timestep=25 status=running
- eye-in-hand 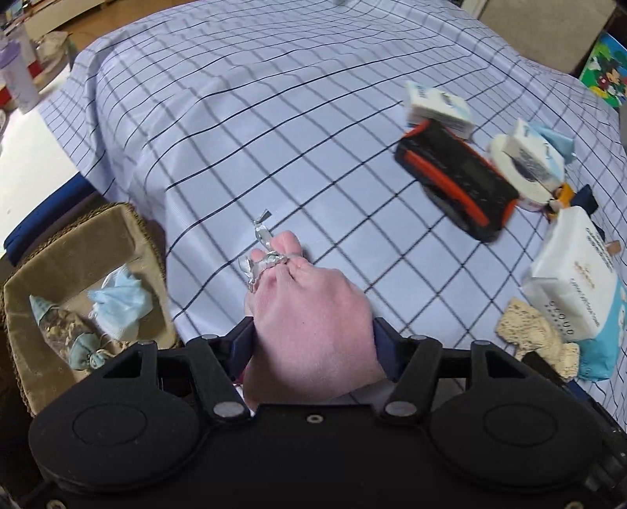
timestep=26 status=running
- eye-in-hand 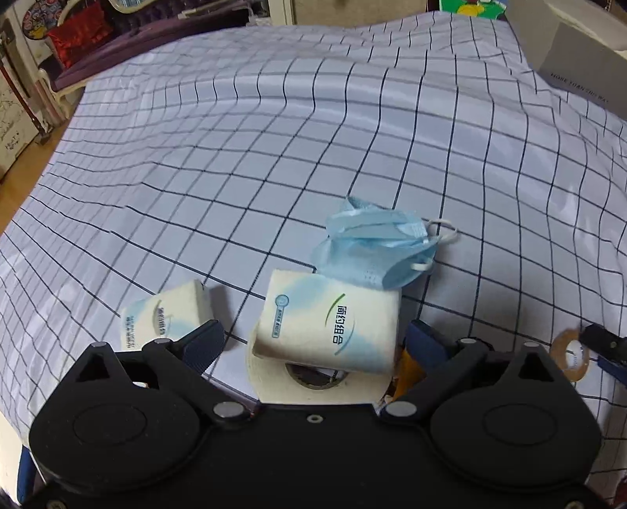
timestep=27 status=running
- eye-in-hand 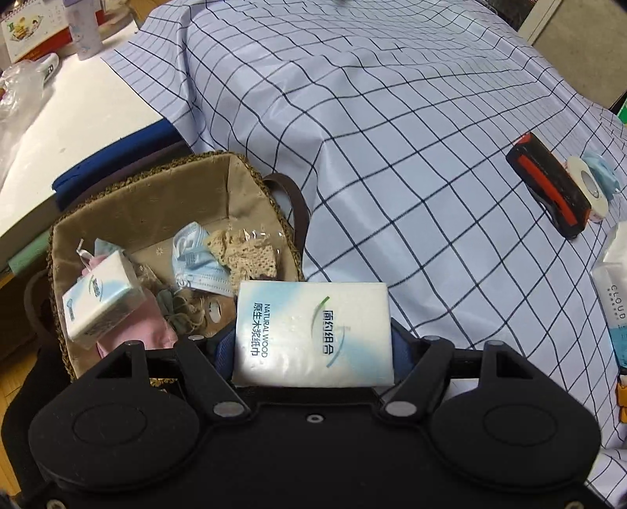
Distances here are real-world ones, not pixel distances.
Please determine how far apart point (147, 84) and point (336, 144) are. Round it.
About 35 cm

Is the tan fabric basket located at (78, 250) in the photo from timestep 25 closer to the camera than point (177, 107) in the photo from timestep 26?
Yep

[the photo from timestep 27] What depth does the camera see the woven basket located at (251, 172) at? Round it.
About 27 cm

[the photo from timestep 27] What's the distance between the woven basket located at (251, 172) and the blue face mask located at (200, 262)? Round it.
About 10 cm

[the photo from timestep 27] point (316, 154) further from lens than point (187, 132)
Nope

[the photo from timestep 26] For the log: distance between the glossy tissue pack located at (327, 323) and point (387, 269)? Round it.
About 4 cm

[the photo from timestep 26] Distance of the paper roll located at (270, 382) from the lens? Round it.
About 16 cm

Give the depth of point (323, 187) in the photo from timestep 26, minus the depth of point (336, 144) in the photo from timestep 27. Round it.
4 cm

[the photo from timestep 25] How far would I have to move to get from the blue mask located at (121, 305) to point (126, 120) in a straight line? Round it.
About 21 cm

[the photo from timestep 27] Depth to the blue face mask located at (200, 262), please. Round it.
About 27 cm

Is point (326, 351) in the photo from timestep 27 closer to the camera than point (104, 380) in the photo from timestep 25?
Nope

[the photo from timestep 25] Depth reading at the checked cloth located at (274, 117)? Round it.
About 26 cm

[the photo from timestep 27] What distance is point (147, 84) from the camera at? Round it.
About 34 cm

